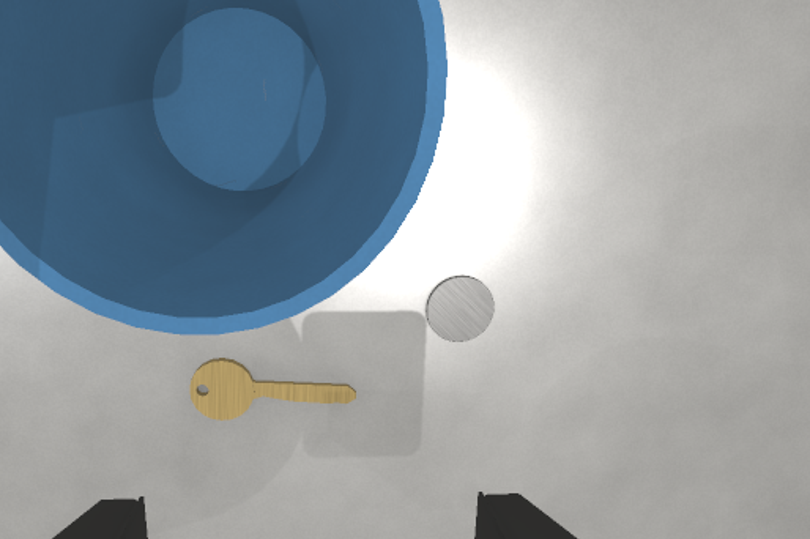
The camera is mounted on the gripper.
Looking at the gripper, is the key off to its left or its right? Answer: Left
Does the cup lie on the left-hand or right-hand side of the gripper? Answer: Left
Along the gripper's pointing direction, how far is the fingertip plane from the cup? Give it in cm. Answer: ~8.3 centimetres
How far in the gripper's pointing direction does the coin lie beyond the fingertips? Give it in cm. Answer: ~8.7 centimetres
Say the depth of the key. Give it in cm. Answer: ~22.0 centimetres
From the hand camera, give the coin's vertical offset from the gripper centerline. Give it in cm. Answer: Up by 2.4 centimetres
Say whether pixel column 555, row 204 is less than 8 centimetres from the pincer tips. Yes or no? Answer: No
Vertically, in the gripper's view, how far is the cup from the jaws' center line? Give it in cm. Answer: Up by 7.9 centimetres
